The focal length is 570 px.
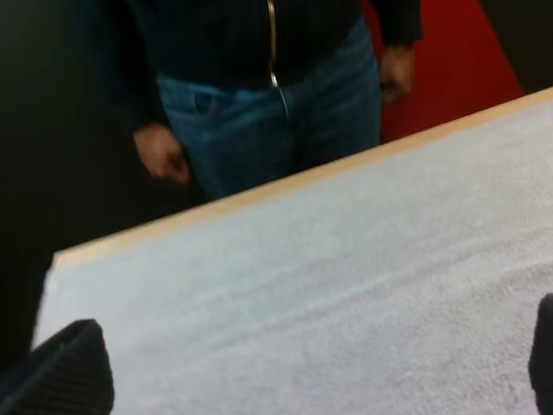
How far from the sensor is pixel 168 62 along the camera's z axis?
816 mm

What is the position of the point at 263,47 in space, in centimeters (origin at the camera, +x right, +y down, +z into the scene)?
(-1.7, -21.4, 76.7)

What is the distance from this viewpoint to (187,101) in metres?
0.86

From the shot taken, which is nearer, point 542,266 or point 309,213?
point 542,266

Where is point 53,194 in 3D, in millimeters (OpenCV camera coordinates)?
(-574, -32, 1488)

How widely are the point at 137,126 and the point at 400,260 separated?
0.51 meters

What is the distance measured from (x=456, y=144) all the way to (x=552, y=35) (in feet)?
1.85

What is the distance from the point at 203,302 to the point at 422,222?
0.28 meters

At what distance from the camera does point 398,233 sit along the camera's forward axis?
659mm

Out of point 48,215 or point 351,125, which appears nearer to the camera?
point 351,125

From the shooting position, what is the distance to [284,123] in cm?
87.3

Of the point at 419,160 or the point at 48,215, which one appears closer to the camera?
the point at 419,160

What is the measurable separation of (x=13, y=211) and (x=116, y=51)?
0.81m

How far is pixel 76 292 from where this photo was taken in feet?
2.65

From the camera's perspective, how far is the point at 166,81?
85.8cm

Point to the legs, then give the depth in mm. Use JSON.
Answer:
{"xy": [275, 121], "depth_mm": 864}

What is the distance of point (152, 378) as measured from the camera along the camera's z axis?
1.975 feet

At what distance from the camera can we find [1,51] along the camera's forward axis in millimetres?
1302
